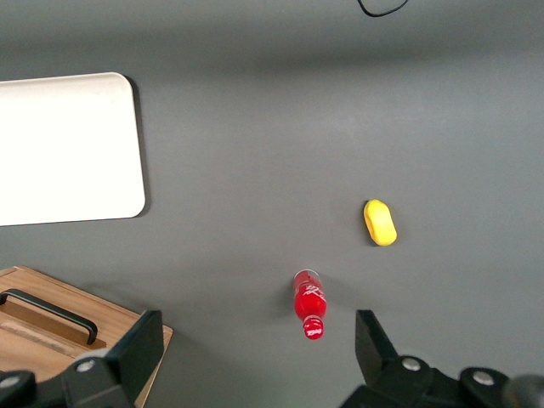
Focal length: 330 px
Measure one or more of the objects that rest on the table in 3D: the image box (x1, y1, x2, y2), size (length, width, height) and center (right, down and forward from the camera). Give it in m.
- red soda bottle: [293, 269, 326, 340], [0.047, 0.037, 0.198], [0.058, 0.151, 0.535] m
- yellow computer mouse: [363, 199, 397, 246], [0.082, 0.045, 0.044], [0.193, 0.033, 0.595] m

